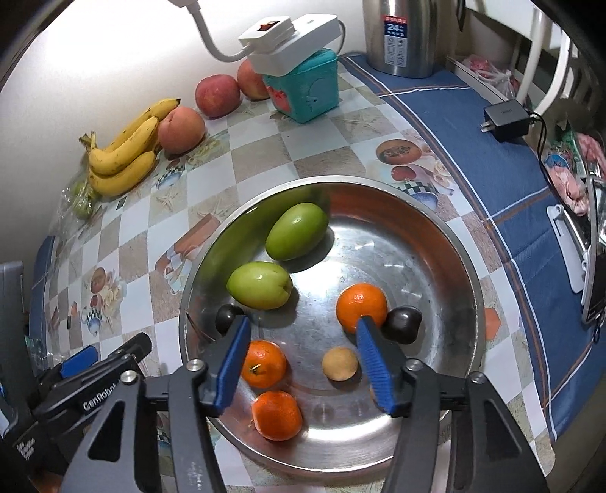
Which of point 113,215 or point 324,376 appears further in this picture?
point 113,215

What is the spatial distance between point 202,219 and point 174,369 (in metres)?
0.164

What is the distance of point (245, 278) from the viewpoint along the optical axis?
0.553ft

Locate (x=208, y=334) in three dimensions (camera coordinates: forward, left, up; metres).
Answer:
(0.181, 0.080, -0.064)

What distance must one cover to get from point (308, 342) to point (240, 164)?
0.689 ft

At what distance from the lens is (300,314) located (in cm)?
18.7

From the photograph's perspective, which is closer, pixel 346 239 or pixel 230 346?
pixel 230 346

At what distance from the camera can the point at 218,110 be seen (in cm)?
29.1

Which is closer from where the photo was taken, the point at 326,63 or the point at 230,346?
the point at 230,346

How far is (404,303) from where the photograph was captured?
0.172 meters

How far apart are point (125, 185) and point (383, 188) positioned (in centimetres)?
37.8

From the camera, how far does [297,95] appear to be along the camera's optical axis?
8.60 inches

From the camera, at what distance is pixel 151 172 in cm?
30.2

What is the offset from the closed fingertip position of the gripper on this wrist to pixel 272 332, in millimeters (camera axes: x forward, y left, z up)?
(57, 26, -23)

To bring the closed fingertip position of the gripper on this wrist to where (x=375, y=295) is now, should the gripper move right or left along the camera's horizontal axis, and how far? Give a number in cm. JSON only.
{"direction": "right", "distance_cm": 4.8}

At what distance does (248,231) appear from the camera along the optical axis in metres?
0.199

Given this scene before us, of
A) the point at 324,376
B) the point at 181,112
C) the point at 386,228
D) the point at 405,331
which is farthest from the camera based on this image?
the point at 181,112

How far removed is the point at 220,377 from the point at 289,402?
96 mm

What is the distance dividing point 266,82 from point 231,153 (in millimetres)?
105

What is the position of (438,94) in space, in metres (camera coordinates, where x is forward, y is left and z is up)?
(0.247, -0.214, 0.260)

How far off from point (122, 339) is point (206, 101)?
0.354 meters

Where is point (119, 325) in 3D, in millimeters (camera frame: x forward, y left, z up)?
(221, 232, -82)

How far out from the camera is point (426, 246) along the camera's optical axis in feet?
0.551

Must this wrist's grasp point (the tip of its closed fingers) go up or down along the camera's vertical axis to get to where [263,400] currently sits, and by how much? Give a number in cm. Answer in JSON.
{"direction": "down", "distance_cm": 6.2}

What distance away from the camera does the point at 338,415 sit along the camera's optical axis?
153mm

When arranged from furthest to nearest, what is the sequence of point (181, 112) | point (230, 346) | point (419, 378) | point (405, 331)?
point (181, 112)
point (405, 331)
point (230, 346)
point (419, 378)

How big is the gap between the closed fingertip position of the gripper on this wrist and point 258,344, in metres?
0.052
